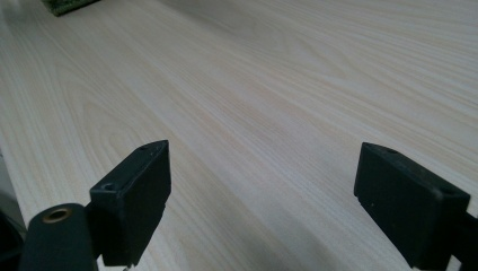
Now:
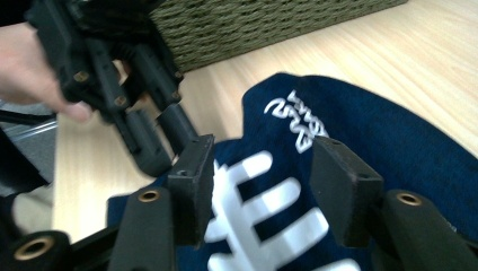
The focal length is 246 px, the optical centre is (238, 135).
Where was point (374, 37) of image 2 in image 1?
out of view
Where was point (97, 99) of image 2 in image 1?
moved
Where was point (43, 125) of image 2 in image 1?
out of view
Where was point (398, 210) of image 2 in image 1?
on the gripper
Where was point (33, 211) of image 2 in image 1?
out of view
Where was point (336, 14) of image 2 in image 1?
out of view
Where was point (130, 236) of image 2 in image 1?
on the gripper
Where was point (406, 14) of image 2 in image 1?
out of view
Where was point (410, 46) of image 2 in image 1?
out of view
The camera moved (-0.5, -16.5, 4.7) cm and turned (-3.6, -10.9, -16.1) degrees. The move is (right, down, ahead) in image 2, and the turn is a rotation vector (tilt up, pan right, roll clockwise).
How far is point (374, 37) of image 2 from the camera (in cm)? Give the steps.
Same point in image 1: out of view, so can't triangulate
Estimated depth ≈ 30.5 cm
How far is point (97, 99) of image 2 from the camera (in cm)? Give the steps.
Same point in image 1: it moved, so can't triangulate
Estimated depth ≈ 14.5 cm
